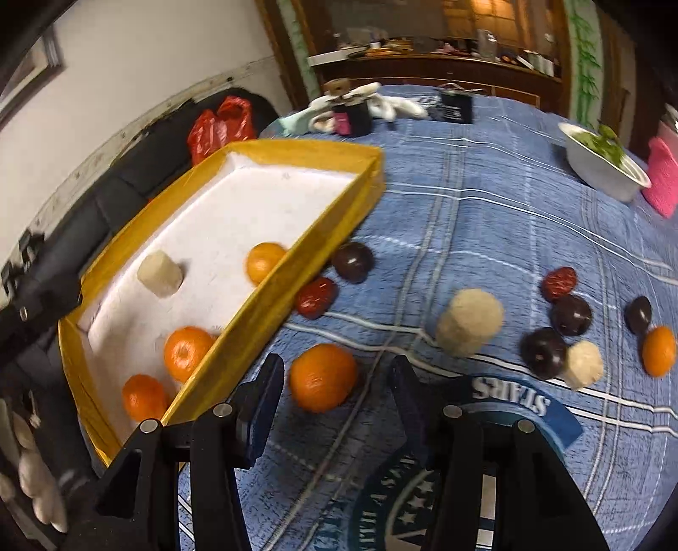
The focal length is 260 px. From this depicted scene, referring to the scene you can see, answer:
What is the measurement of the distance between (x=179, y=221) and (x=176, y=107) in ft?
4.109

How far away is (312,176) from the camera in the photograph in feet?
0.856

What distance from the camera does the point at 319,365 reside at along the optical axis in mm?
113

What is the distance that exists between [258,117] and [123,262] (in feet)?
3.972

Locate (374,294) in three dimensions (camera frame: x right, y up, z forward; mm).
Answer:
(25, -1, 162)

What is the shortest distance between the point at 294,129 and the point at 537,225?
35.0 centimetres

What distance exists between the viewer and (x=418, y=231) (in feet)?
0.611

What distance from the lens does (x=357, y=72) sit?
2.982 feet

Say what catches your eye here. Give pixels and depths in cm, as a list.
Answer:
- blue plaid tablecloth [487,221]: 17.7 cm
- loose orange [323,377]: 11.0 cm
- red date [316,297]: 15.6 cm
- dark plum [353,262]: 16.2 cm

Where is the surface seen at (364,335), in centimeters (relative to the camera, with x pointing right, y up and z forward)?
(1.7, -2.4, 14.6)

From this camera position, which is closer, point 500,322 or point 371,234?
point 500,322

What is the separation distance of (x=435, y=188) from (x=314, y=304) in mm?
160

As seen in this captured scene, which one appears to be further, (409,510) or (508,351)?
(508,351)

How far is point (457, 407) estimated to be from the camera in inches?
2.90

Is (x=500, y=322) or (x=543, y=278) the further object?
(x=543, y=278)

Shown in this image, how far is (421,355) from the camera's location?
13.1 cm

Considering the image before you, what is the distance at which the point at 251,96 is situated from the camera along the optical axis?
1.035 metres

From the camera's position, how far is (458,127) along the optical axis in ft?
0.956
